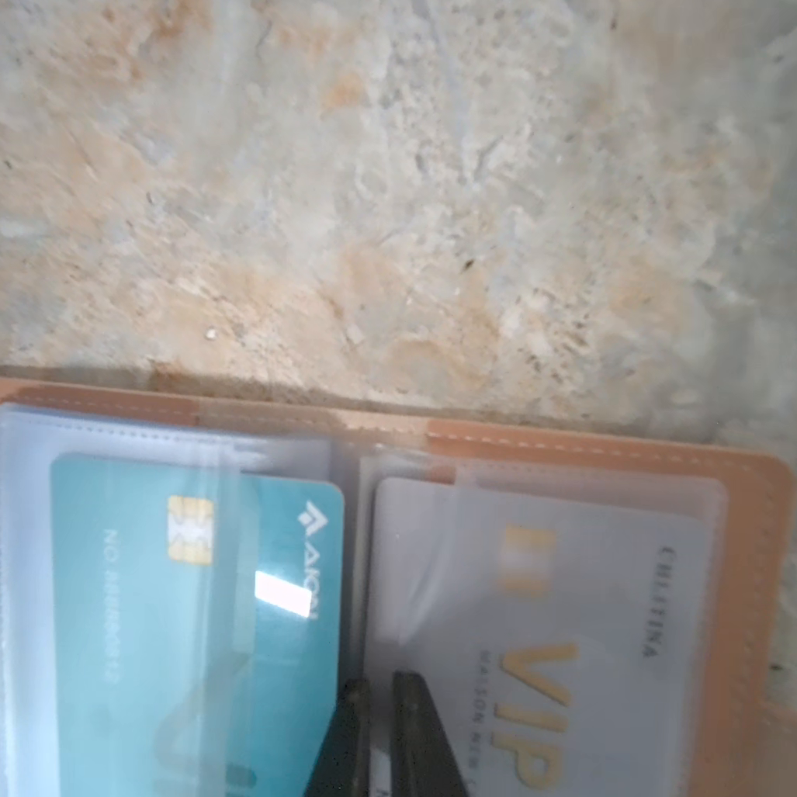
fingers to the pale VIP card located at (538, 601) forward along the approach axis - 8 millimeters.
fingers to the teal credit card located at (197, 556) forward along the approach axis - 18 millimeters.
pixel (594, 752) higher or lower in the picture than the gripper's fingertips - Lower.
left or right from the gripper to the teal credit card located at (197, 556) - Left.
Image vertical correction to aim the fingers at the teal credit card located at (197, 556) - Up.
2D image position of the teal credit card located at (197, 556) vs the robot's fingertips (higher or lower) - Higher.
